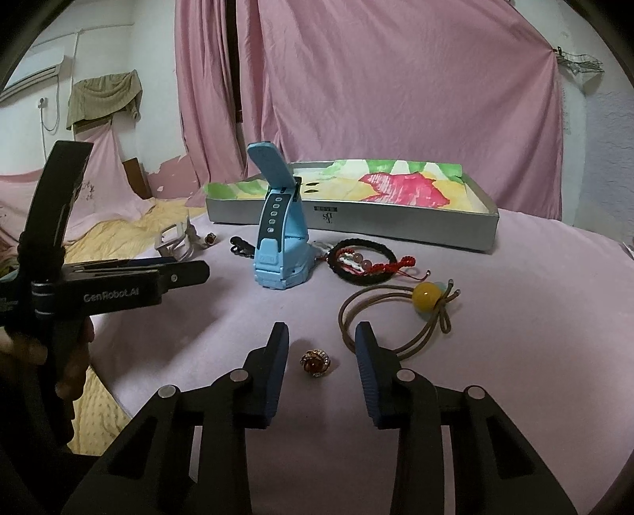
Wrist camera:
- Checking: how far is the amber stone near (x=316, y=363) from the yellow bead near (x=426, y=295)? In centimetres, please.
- 7.0 centimetres
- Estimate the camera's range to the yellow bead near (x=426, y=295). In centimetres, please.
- 12.6 centimetres
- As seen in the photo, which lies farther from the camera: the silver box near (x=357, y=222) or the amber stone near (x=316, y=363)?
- the silver box
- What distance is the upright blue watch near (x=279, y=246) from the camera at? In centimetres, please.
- 16.0 centimetres
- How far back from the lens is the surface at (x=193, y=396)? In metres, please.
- 0.066 metres
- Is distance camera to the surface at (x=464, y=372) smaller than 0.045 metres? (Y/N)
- N
